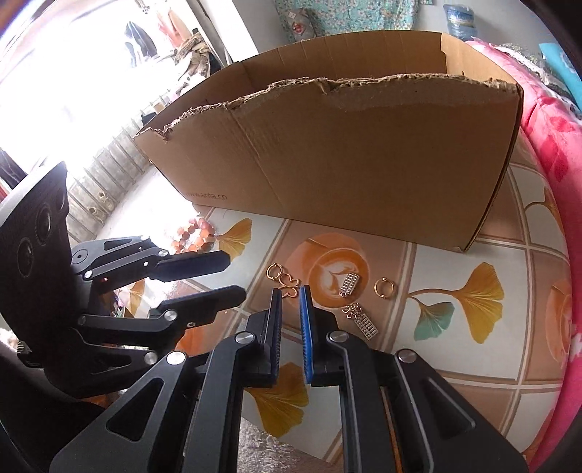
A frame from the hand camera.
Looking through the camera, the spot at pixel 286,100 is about 85 mm away.
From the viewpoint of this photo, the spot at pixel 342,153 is 100 mm away.
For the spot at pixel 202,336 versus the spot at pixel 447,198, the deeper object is the spot at pixel 202,336.
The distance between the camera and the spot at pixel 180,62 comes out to 1377 mm.
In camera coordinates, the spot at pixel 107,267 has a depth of 110 mm.
